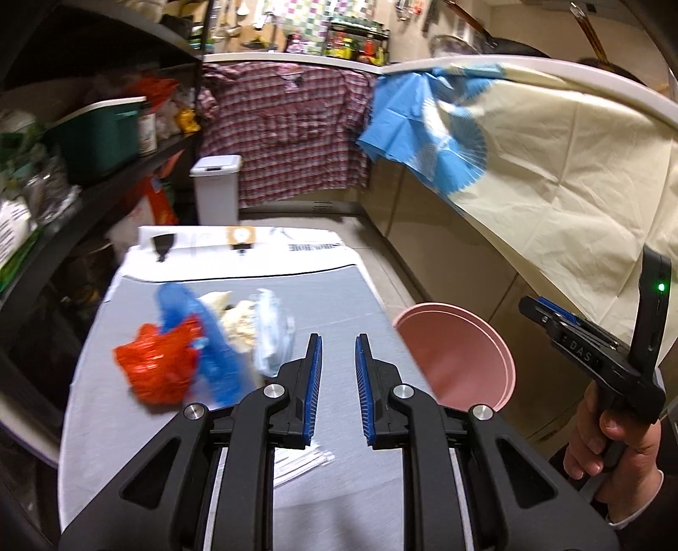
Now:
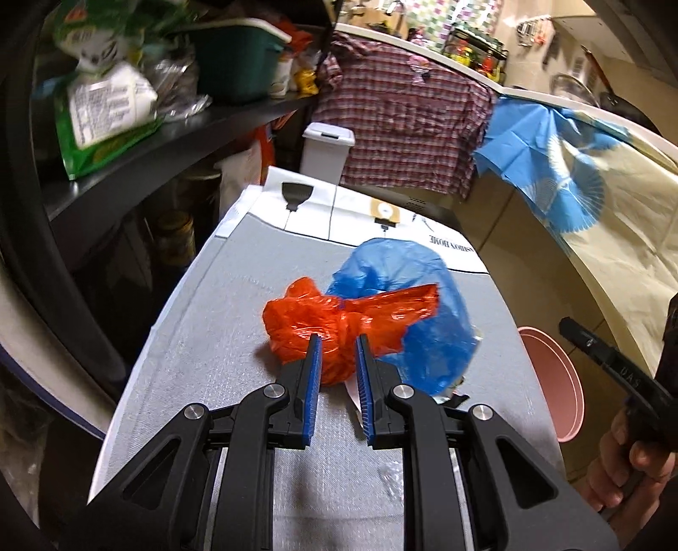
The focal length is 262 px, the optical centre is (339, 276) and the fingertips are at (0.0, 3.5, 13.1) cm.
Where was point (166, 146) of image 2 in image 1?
[51, 241]
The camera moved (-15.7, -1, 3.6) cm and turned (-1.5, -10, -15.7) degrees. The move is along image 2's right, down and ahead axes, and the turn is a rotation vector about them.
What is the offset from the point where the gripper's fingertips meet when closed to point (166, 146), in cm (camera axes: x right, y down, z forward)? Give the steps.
Match in image 1: (51, 241)
Lens distortion: too large to triangulate
Estimated depth: about 17.7 cm
Right of the camera: about -15.7 cm
Down from the camera: about -11.8 cm
Offset = (right, down, depth) - fingertips = (-15.7, -11.8, 17.7) - (0.0, 3.5, 13.1) = (-15.7, -15.3, 4.6) cm
Between the fingers? no
